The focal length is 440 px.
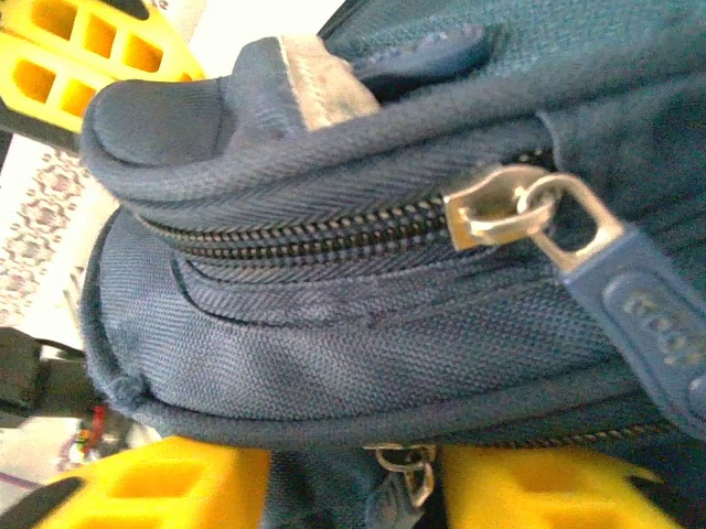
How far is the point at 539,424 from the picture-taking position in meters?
0.07

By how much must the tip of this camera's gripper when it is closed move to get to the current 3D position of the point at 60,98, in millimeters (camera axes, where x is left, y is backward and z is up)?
(89, -36, 87)

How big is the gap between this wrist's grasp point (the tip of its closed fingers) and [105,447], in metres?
0.50

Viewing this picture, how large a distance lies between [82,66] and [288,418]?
127 millimetres

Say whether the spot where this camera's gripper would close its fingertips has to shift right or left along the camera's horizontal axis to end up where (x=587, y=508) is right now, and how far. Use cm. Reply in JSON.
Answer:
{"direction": "right", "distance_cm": 3.1}

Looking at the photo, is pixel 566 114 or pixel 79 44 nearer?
pixel 566 114

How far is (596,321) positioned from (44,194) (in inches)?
31.73

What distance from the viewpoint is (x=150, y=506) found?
2.26 inches

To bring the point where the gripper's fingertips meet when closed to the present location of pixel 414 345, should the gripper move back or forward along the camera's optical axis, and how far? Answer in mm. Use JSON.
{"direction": "back", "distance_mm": 27}

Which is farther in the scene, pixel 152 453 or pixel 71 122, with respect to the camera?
pixel 71 122

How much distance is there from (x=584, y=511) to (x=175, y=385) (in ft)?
0.21

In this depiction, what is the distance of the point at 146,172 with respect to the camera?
0.07m

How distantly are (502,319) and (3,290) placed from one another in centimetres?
84.1

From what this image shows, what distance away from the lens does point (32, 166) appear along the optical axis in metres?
0.65

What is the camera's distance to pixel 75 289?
2.291 ft

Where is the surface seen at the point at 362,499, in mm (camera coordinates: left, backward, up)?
(-2, -79, -42)

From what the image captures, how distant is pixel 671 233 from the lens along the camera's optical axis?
0.212 ft

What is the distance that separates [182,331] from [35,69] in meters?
0.11

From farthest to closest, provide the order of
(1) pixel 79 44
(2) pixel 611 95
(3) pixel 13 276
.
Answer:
(3) pixel 13 276
(1) pixel 79 44
(2) pixel 611 95

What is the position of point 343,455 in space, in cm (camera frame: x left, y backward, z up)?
(0.2, -7.8, -3.4)

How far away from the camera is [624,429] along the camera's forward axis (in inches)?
2.66

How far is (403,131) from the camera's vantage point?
60 mm

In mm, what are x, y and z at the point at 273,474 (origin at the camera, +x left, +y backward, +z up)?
(14, -76, -36)

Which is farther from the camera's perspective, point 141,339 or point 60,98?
point 60,98

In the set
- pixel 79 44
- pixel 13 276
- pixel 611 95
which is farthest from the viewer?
pixel 13 276

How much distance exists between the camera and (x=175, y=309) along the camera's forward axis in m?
0.07
